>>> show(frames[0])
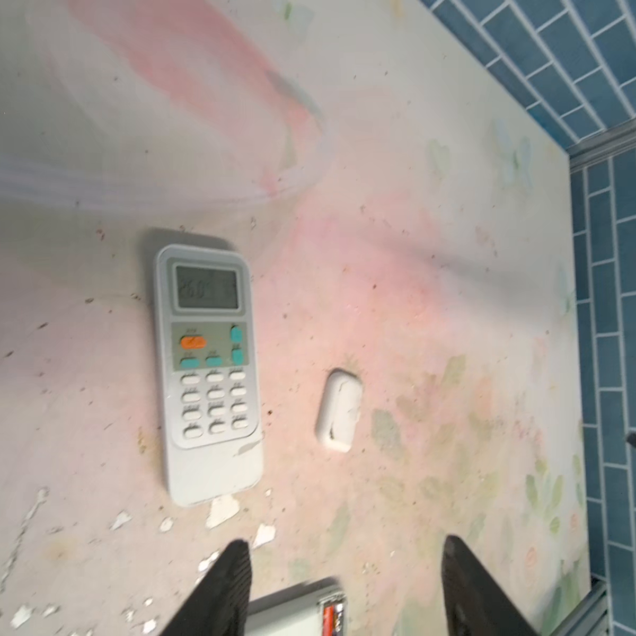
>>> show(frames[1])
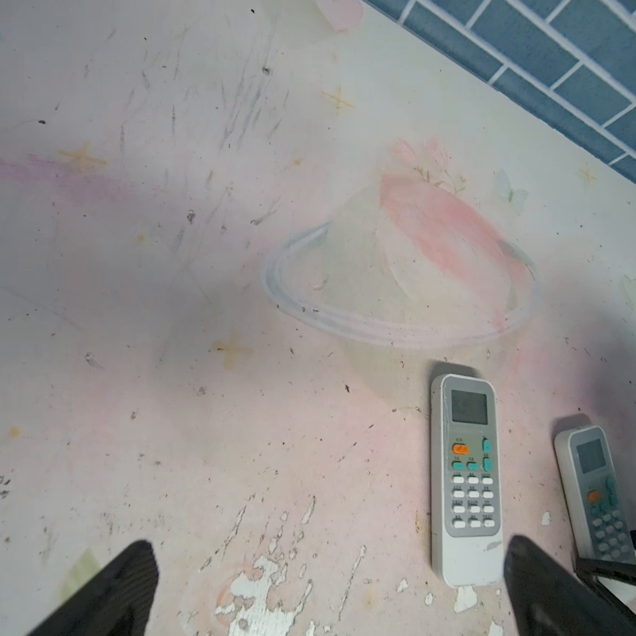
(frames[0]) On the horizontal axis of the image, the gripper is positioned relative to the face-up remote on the right.
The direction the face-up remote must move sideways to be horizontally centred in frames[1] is left.
